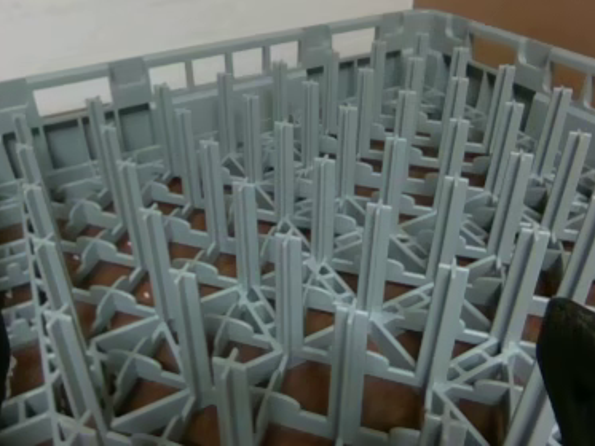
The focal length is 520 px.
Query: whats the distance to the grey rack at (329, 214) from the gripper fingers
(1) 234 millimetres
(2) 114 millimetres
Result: (1) 234 millimetres
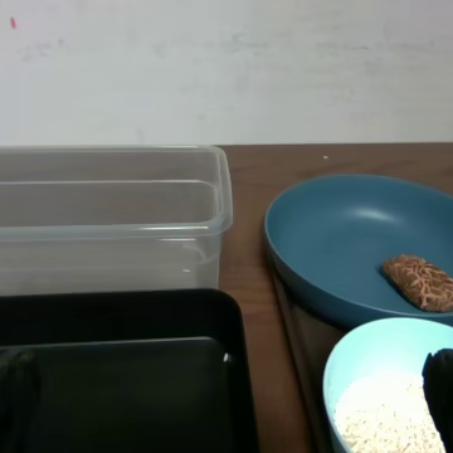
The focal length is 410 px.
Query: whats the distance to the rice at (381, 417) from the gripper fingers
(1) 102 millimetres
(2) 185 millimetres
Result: (2) 185 millimetres
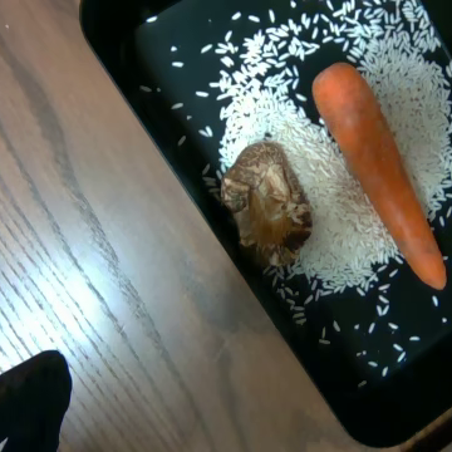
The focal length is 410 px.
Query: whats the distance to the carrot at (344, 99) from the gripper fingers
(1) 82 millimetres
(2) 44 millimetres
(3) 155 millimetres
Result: (3) 155 millimetres
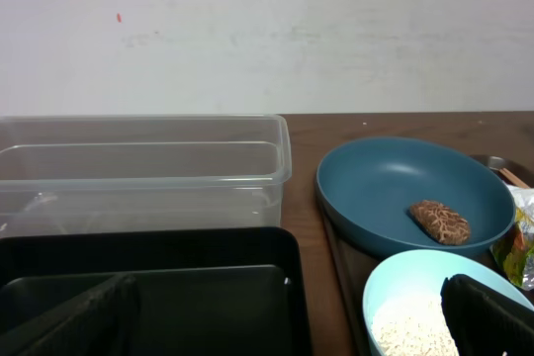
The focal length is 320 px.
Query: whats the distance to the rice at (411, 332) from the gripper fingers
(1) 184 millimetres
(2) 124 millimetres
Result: (1) 184 millimetres
